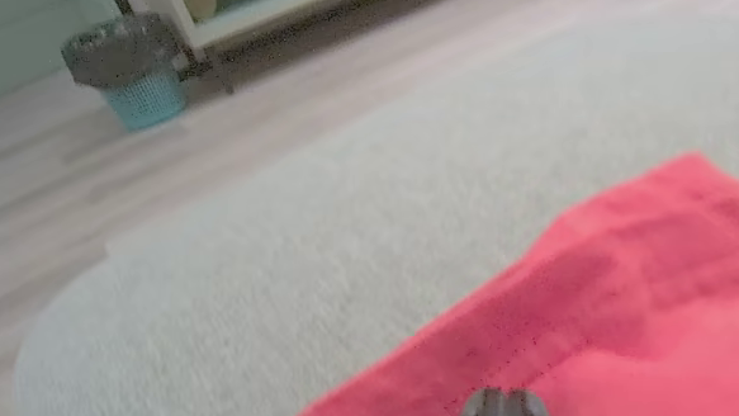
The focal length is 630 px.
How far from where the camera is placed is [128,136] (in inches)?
79.27

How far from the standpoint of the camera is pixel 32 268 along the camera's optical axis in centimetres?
143.9

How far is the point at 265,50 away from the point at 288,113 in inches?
26.17

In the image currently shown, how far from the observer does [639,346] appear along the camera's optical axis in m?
0.118

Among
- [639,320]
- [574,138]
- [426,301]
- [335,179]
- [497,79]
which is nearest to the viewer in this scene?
[639,320]

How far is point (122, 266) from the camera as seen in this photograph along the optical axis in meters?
0.377

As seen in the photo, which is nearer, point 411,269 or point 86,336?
point 411,269

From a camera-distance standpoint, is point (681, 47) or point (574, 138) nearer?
point (574, 138)

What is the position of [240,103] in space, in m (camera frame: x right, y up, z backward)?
(-0.345, 0.274, -1.950)

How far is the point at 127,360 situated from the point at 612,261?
233mm

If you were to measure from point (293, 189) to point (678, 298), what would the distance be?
268 millimetres

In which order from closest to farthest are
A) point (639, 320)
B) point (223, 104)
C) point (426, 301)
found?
1. point (639, 320)
2. point (426, 301)
3. point (223, 104)

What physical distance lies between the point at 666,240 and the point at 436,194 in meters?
0.171

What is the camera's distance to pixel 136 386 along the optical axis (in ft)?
0.891

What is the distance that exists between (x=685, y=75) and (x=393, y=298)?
0.212 metres

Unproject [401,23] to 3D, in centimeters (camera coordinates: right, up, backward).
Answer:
(11.0, 55.9, -213.9)

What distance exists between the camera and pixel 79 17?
10.112ft

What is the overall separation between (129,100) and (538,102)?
5.817 feet

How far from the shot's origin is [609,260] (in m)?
0.130

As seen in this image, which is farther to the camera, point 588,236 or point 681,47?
point 681,47

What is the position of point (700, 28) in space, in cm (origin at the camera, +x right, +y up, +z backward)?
(20.7, 11.5, -39.6)

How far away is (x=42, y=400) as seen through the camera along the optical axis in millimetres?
313

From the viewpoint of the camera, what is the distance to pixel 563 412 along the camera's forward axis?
10.8cm
